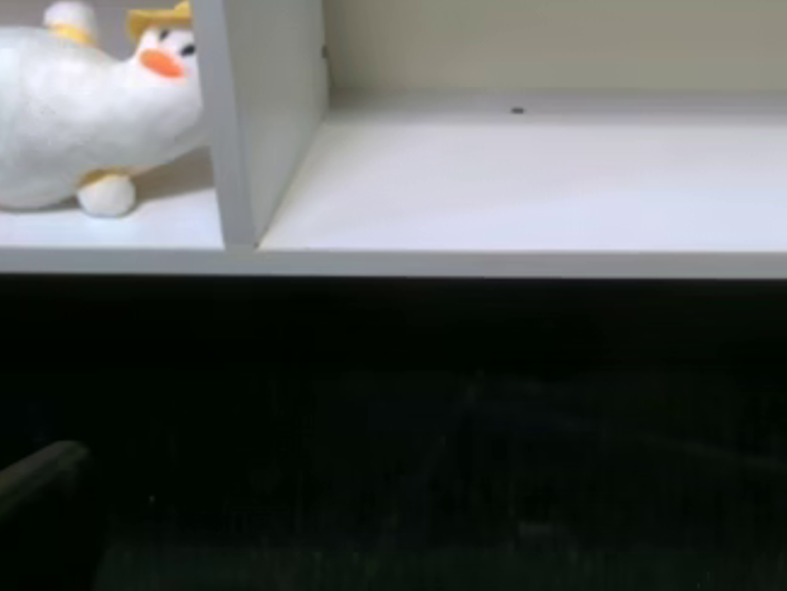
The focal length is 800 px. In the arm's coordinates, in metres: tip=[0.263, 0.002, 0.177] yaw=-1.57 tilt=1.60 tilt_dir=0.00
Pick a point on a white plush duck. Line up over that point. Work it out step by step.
White plush duck: at (76, 119)
Where the gripper would land: below the image
Offset right in the image ≈ -0.171 m
Offset up in the image ≈ 0.231 m
Image right, in the arm's axes = (cos(yaw), sin(yaw)) = (cos(-1.57), sin(-1.57)) = (0.001, -1.000)
Image up, in the arm's axes = (-sin(yaw), cos(yaw)) = (1.000, 0.001)
Move = offset right × image right + offset up × image up = -0.171 × (0.001, -1.000) + 0.231 × (1.000, 0.001) = (0.231, 0.171) m
New position = tip + move = (0.263, 0.002) + (0.231, 0.171) = (0.494, 0.173) m
Distance to move = √(0.231² + 0.171²) = 0.287 m
Lined up already (within 0.02 m)? 0.287 ≥ 0.02, so no
